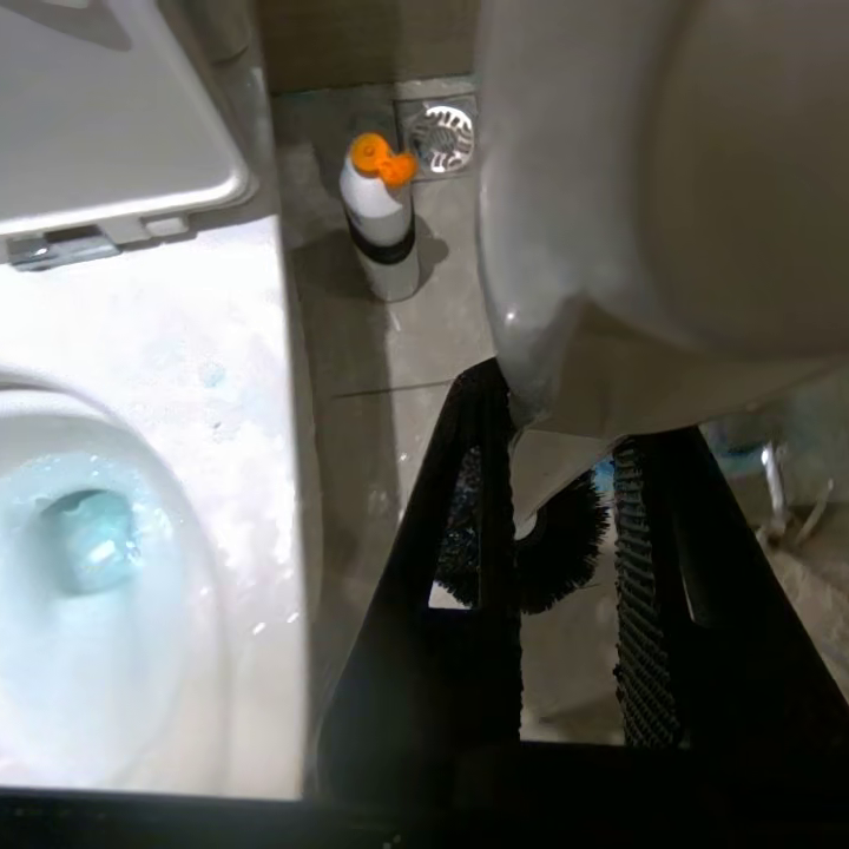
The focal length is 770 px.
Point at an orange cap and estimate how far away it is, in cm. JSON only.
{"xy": [380, 163], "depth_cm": 60.5}
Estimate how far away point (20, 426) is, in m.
0.503
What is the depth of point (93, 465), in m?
0.563
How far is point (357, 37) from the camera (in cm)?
81.8
